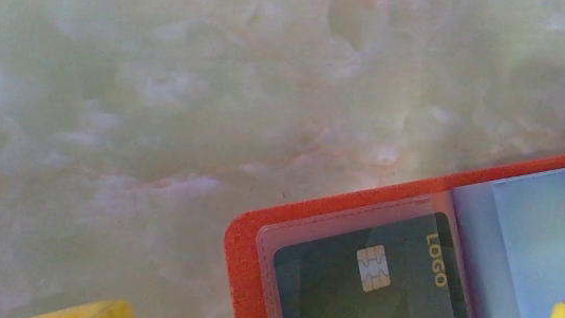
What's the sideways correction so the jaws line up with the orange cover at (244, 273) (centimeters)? left by 2.4
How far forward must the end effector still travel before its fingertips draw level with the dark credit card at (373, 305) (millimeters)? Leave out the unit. 8
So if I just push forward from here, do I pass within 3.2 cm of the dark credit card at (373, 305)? yes
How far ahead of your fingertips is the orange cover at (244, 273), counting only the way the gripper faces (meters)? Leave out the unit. 0.008
